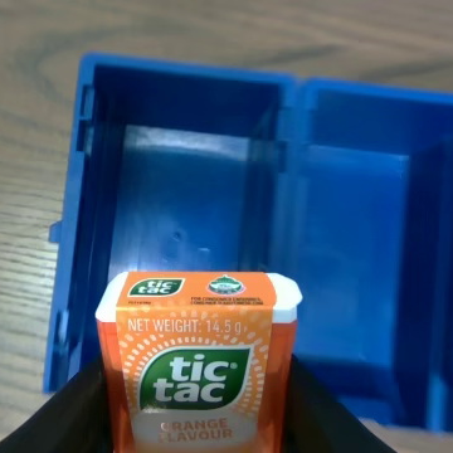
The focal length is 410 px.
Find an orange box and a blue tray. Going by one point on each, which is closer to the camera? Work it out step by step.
Orange box: pixel (195, 327), depth ≈ 7.3 cm
Blue tray: pixel (403, 195), depth ≈ 26.2 cm
Comparison: 7.3 < 26.2
Answer: orange box
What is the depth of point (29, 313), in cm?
25.8
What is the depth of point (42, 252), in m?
0.26
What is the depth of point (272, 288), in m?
0.08
